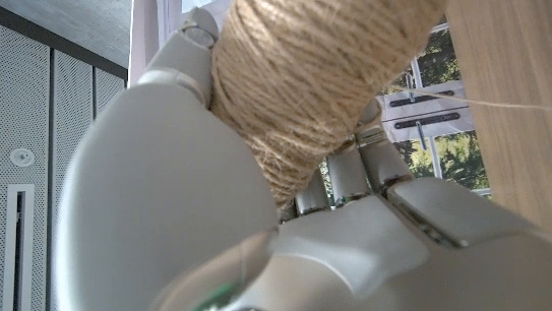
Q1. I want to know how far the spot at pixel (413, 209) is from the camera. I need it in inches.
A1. Around 2.6 inches.

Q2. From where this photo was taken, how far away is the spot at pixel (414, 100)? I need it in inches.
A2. Around 19.6 inches.

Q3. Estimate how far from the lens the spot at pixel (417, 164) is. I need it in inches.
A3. Around 19.1 inches.

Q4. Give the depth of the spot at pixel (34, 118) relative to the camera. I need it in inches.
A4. Around 39.3 inches.

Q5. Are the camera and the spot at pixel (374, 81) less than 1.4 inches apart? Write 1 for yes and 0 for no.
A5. 0

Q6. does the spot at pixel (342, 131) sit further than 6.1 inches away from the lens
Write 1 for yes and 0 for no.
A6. 0

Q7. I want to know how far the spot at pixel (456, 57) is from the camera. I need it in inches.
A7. Around 19.0 inches.

